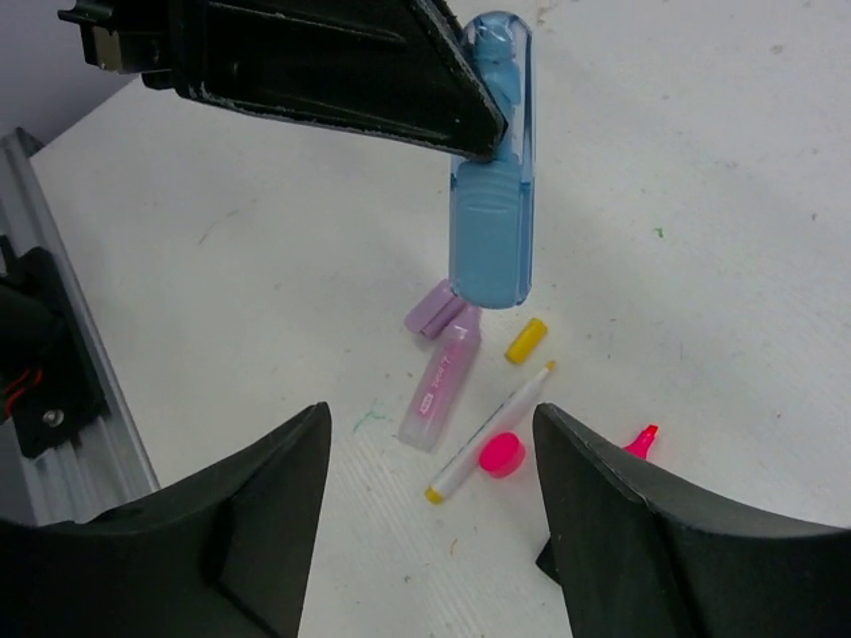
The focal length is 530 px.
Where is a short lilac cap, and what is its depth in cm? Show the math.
Pixel: (432, 309)
Edges: (422, 299), (447, 324)
Apparent size = √((447 − 422)² + (324 − 299)²) = 35 px
True size ≈ 2.4 cm
Depth = focal length × true size / apparent size = 530 × 2.4 / 35 = 36.3 cm
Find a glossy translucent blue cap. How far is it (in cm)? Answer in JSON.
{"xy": [501, 80], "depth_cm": 13.3}
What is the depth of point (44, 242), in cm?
48.8
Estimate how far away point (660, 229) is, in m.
0.339
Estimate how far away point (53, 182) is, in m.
0.525
